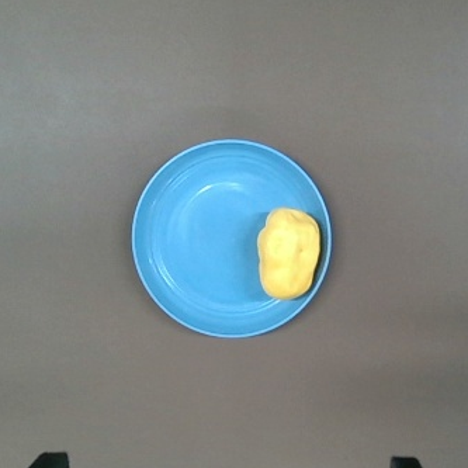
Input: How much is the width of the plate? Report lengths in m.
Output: 0.201
